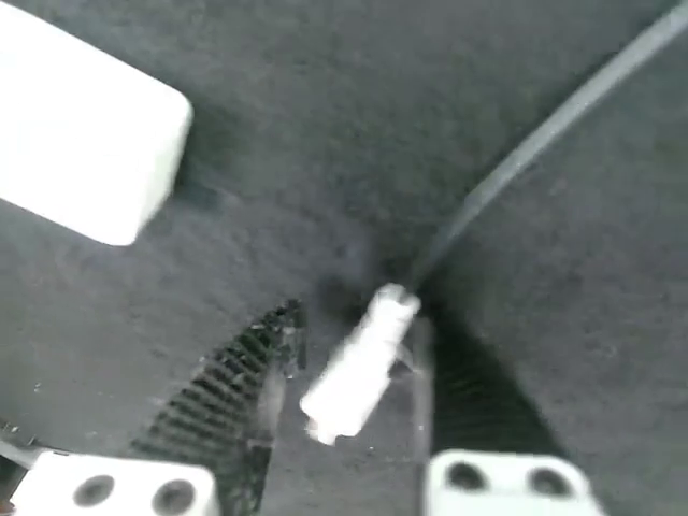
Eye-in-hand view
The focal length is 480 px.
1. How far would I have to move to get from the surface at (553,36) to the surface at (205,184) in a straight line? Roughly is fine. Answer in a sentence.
The 3D distance between the surface at (553,36) and the surface at (205,184) comes to 79 millimeters.
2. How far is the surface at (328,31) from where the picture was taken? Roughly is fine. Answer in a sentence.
Seen from the camera, the surface at (328,31) lies at a depth of 87 millimeters.
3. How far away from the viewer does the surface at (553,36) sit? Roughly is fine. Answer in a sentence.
The estimated depth of the surface at (553,36) from the camera is 80 millimeters.
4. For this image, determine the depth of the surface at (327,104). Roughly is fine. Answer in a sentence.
The camera is separated from the surface at (327,104) by 96 millimeters.
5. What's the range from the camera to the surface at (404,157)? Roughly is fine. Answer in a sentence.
From the lens, the surface at (404,157) is about 100 millimeters away.
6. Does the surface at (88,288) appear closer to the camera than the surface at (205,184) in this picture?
No
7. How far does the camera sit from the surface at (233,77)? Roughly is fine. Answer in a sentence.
Judging by eye, the surface at (233,77) is 96 millimeters from the camera.
